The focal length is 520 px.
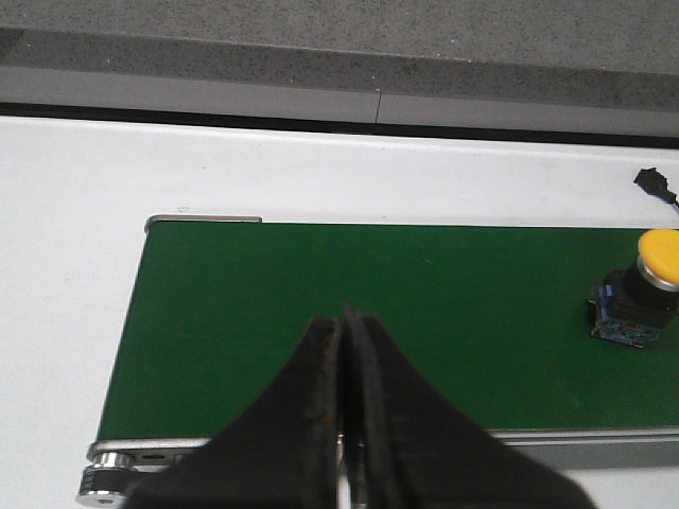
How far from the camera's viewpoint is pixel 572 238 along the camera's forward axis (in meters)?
0.384

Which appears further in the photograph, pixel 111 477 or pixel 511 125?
pixel 511 125

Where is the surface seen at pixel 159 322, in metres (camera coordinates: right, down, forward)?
(-0.108, 0.055, 0.312)

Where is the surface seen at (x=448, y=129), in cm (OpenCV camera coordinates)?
(11.6, -10.9, 56.0)

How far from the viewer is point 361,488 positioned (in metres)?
0.089

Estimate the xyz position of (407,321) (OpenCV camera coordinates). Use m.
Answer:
(0.042, 0.057, 0.326)

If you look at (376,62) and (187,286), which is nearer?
(187,286)

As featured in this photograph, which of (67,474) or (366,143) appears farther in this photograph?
(366,143)

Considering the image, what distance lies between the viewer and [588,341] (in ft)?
1.067

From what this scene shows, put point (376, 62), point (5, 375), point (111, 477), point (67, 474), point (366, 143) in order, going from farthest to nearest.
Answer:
point (366, 143) → point (376, 62) → point (5, 375) → point (67, 474) → point (111, 477)

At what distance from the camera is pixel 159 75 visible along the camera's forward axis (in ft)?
1.616

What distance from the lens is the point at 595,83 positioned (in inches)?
19.70

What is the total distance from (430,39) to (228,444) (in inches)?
19.40

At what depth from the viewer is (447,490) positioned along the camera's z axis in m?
0.055

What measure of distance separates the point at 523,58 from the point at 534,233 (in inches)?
7.77

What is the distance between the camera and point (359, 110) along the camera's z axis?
536 millimetres

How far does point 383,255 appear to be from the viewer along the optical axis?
35.9 cm

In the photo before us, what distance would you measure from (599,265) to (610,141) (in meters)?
0.266

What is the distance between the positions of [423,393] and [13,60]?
53.9cm

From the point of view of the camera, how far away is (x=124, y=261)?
1.372 feet

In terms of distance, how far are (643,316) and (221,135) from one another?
401 millimetres

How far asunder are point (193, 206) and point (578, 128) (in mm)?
408

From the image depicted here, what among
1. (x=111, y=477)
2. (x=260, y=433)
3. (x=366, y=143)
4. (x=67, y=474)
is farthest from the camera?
(x=366, y=143)
